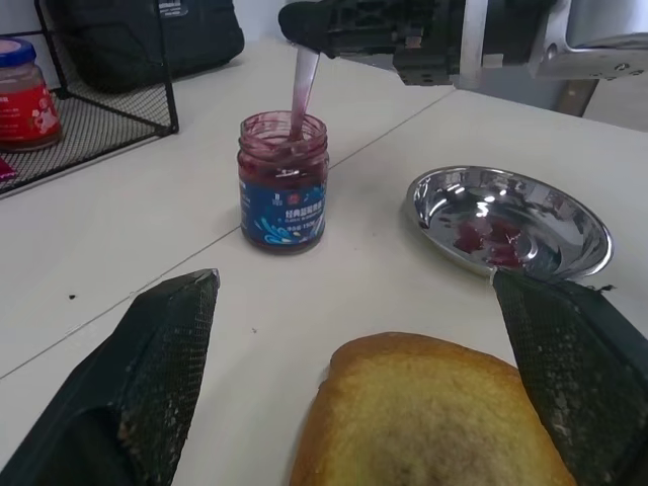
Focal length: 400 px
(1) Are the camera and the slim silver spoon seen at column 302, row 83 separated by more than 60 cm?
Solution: No.
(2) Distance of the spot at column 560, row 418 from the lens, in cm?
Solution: 7 cm from the camera.
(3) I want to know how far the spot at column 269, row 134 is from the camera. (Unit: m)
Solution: Its depth is about 0.24 m.
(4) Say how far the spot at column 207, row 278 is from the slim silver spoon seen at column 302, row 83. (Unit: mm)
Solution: Around 185 mm.
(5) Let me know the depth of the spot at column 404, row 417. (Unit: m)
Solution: It's about 0.16 m away.
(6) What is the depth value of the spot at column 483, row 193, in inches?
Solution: About 13 in from the camera.
